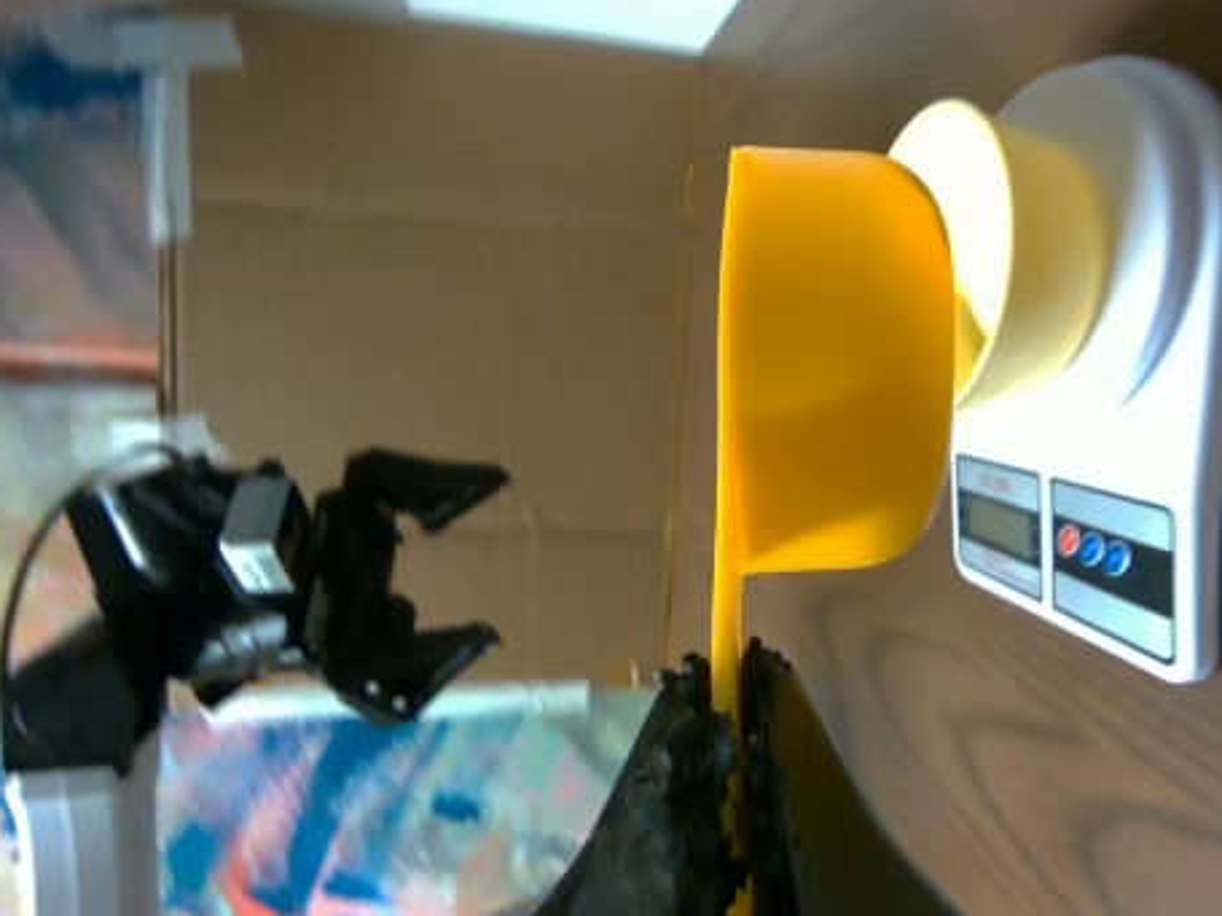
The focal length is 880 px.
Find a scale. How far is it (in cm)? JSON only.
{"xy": [1094, 449], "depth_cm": 32.5}
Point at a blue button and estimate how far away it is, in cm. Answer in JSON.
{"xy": [1118, 557], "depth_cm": 31.6}
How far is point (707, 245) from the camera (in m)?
1.007
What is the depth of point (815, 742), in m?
0.075
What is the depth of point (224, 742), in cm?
104.6
